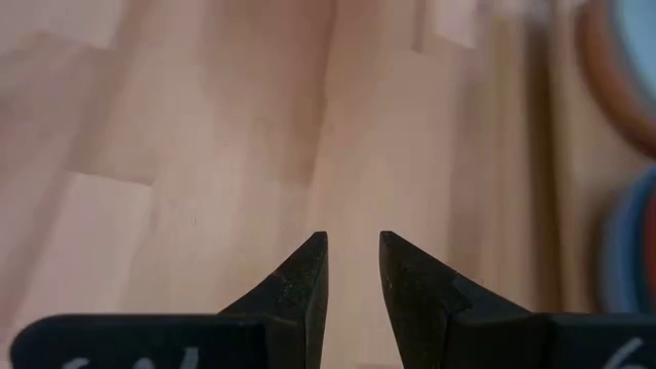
The end effector points straight at the round dark teal matte plate at pixel (x=620, y=301) after shifting 161 millimeters right and 75 millimeters down.
